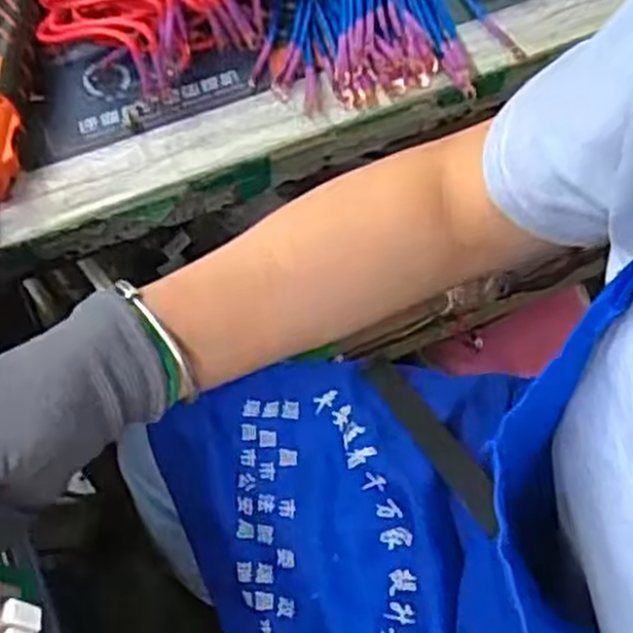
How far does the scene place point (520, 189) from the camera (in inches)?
14.10

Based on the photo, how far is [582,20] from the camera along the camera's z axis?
64.6 centimetres

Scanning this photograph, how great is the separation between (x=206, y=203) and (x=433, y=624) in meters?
0.332

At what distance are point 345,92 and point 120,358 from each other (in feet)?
1.064

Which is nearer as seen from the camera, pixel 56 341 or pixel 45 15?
pixel 56 341

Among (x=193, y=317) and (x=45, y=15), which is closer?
(x=193, y=317)

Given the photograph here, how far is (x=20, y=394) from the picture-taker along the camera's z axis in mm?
324

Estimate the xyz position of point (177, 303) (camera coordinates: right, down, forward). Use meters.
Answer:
(-0.063, -0.005, 0.370)

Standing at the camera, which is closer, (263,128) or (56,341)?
(56,341)

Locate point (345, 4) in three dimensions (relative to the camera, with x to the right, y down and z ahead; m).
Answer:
(0.021, -0.227, 0.636)

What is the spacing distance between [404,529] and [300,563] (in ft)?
0.272

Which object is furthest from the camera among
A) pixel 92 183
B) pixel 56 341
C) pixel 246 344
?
pixel 92 183

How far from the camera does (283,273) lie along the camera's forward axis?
0.378m

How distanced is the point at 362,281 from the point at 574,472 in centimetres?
13.5

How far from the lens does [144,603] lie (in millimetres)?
1023

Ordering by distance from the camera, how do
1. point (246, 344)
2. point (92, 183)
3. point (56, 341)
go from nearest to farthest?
1. point (56, 341)
2. point (246, 344)
3. point (92, 183)

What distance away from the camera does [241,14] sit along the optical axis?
0.607 metres

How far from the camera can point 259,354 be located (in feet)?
1.278

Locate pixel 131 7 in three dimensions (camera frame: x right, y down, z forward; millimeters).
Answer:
(-126, -206, 579)

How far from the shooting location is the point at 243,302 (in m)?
0.374

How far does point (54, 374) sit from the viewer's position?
0.330 metres

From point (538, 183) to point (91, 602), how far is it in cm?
84.6

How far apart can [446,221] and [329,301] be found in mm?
71
